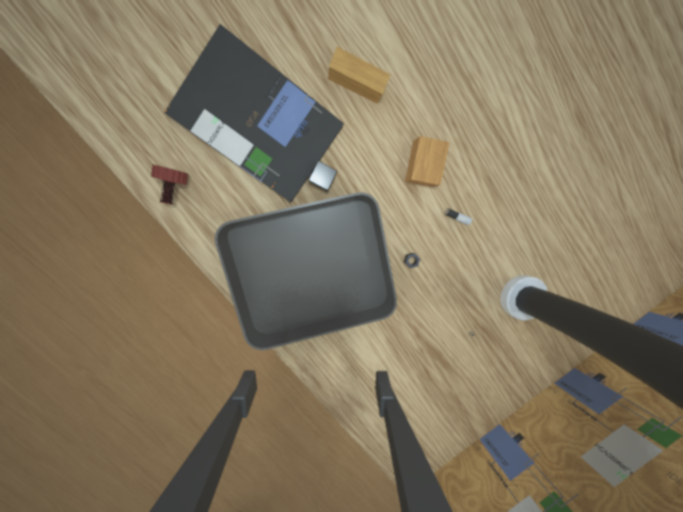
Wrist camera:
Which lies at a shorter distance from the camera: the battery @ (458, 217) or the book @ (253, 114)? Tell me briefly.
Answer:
The book, by the look of it.
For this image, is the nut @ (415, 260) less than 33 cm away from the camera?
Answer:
No.
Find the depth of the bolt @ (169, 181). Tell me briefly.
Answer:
I'd estimate 40.4 cm.
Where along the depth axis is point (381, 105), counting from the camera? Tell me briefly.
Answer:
I'd say 45.1 cm.
